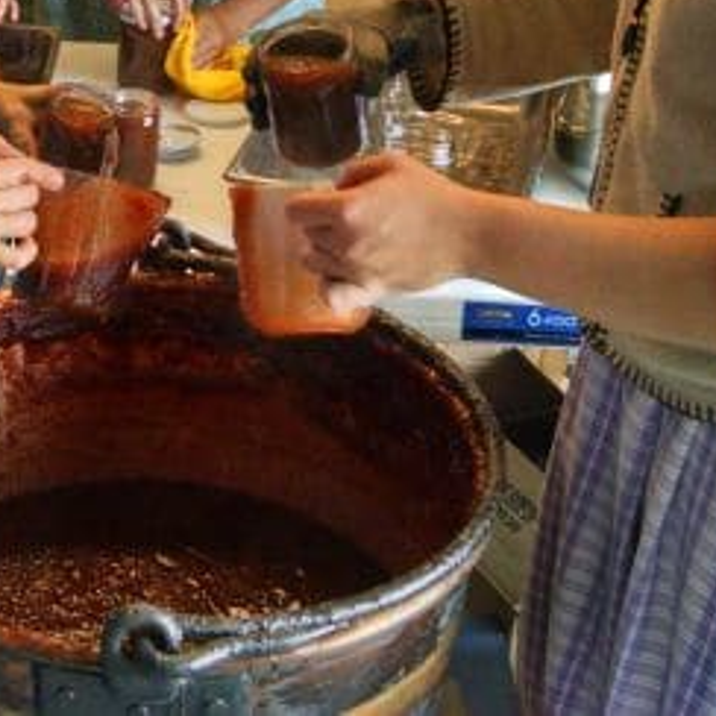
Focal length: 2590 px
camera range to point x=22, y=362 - 2.21 metres.
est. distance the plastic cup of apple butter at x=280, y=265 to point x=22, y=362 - 0.33 metres.
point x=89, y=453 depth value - 2.28 metres.
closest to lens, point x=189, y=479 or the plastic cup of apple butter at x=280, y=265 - The plastic cup of apple butter at x=280, y=265.
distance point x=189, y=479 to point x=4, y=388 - 0.20 metres.
